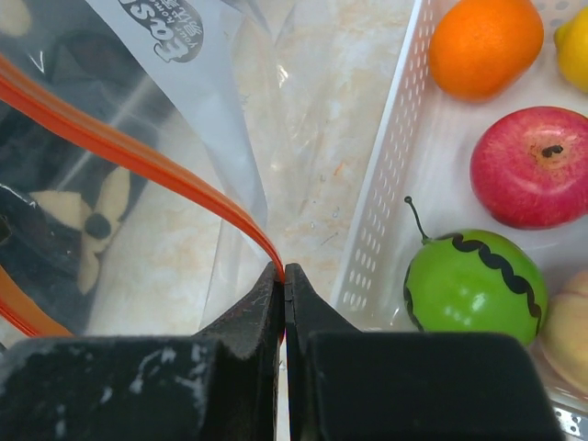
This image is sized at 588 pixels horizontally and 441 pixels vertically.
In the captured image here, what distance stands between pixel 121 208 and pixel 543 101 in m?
0.441

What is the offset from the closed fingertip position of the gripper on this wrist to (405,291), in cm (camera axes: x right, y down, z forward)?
(7.7, 2.5, 8.7)

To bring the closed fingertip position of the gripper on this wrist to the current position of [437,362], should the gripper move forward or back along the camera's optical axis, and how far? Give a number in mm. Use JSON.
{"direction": "back", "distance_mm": 116}

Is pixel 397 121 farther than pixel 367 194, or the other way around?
pixel 397 121

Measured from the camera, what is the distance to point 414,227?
0.302 m

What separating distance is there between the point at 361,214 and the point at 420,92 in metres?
0.139

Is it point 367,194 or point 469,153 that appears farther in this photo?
point 469,153

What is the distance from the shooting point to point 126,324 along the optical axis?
398 mm

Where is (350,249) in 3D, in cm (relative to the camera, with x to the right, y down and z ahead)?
(3.7, 1.7, 23.4)

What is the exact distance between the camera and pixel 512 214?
0.750ft

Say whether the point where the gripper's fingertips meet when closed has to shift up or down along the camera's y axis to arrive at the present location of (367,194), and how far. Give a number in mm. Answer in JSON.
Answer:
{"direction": "up", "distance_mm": 40}

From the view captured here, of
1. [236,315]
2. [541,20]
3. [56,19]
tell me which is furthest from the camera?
[56,19]

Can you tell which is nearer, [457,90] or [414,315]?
[414,315]

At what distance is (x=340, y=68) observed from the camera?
0.378 metres

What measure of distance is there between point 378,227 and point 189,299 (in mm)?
212

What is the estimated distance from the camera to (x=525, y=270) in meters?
0.202

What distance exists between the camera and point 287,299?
0.349 feet

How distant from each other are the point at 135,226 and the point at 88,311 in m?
0.114

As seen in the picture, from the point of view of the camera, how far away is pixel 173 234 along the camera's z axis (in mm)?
406

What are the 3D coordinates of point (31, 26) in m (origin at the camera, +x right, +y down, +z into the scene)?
(-0.253, -0.191, 0.344)

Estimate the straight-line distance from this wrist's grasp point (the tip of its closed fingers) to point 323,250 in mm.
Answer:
185

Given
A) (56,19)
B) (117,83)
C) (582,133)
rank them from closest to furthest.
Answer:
(582,133)
(56,19)
(117,83)

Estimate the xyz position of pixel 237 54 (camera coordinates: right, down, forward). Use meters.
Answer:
(-0.069, -0.207, 0.439)

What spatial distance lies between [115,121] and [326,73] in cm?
24.7

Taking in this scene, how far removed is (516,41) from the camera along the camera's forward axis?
0.803 ft

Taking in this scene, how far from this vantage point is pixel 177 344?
0.111ft

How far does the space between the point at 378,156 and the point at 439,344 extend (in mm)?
222
